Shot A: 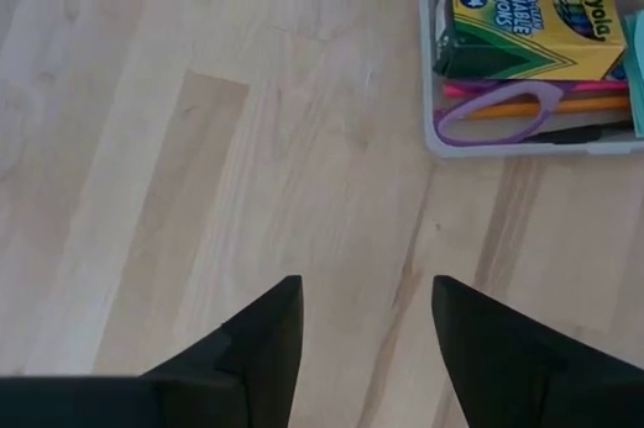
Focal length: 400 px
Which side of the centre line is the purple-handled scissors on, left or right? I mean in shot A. right
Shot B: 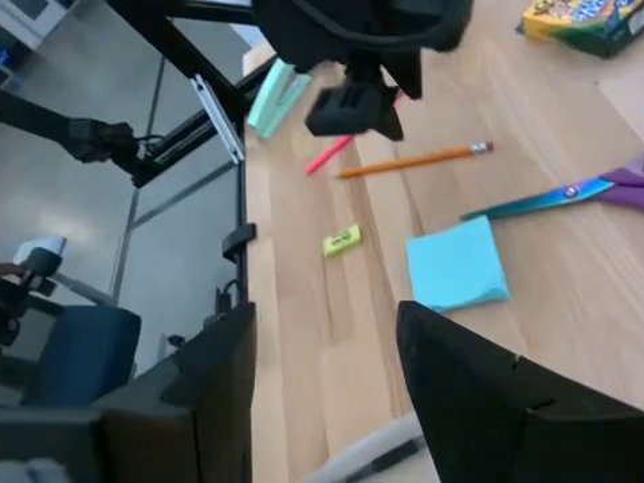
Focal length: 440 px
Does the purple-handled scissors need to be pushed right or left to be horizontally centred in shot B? left
